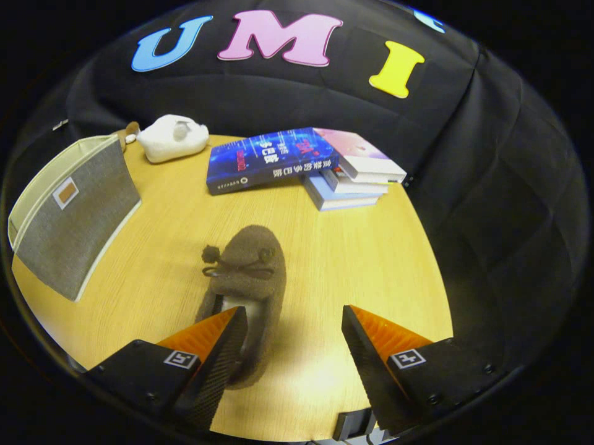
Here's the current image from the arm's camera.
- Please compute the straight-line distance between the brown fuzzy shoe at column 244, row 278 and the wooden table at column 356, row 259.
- approximately 21.4cm
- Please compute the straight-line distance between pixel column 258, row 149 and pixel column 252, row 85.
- approximately 34.7cm
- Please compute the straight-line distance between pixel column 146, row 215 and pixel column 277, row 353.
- approximately 35.9cm
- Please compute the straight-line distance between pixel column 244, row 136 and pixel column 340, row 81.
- approximately 41.6cm
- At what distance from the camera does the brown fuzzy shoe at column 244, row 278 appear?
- approximately 20.0cm
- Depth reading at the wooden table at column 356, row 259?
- approximately 34.3cm
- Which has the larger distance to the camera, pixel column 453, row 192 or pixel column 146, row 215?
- pixel column 453, row 192
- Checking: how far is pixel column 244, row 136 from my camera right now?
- approximately 67.5cm
